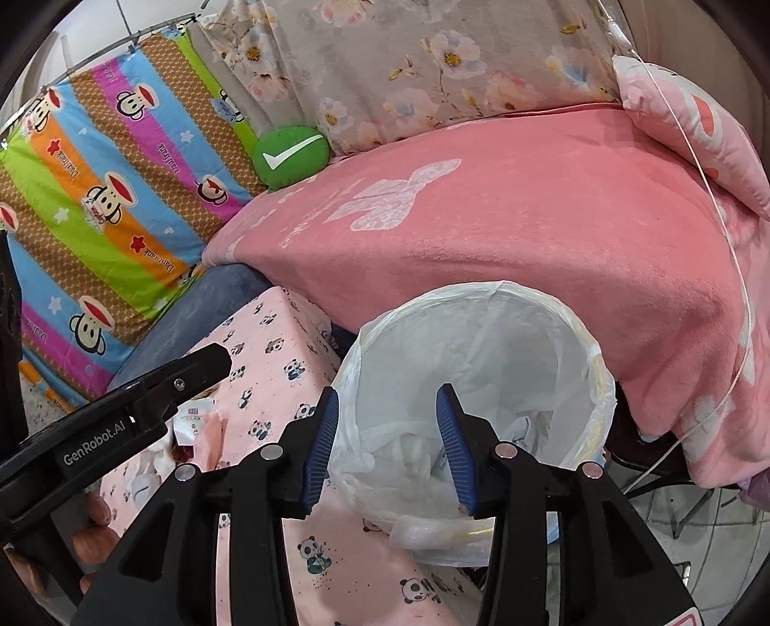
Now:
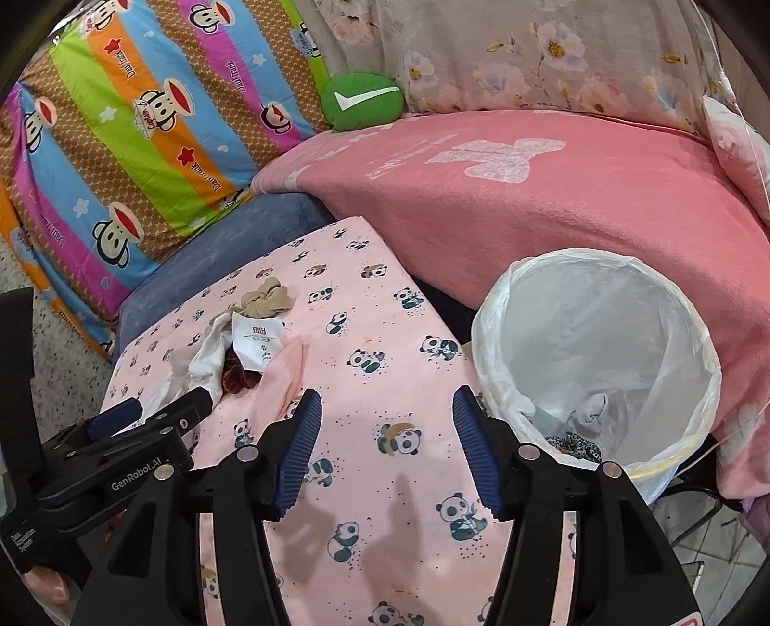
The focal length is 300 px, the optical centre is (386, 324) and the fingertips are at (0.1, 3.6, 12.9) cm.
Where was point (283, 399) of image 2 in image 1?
[208, 466]
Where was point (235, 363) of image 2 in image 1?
[175, 442]
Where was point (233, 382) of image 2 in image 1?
[178, 455]
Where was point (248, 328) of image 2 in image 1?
[185, 410]
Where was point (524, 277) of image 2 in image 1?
[383, 334]
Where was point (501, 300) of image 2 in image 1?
[353, 365]
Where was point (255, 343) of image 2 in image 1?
[187, 422]
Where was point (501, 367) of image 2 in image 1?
[350, 428]
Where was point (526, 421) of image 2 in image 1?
[353, 482]
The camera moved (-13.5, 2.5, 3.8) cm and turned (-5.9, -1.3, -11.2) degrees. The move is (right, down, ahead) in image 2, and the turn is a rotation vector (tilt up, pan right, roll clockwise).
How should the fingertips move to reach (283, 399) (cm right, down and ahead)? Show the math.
In image 1: (208, 466)
Lens distortion: too large to triangulate
Depth by eye ≈ 26.1 cm
Right of the camera ≈ -9.6 cm
Down from the camera ≈ 7.0 cm
From the fingertips = (right, down, depth) - fingertips = (-9.6, 7.0, 26.1) - (0.1, 3.6, 12.9) = (-9.7, 3.4, 13.2) cm
Would the fingertips close on that exact spot? no
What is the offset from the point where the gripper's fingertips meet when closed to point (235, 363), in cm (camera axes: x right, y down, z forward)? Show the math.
In image 1: (175, 442)
Lens distortion: too large to triangulate
Depth by eye ≈ 30.9 cm
Right of the camera ≈ -17.4 cm
Down from the camera ≈ 4.5 cm
From the fingertips = (right, down, depth) - fingertips = (-17.4, 4.5, 30.9) - (0.1, 3.6, 12.9) = (-17.5, 0.9, 18.0) cm
Would the fingertips close on that exact spot? no
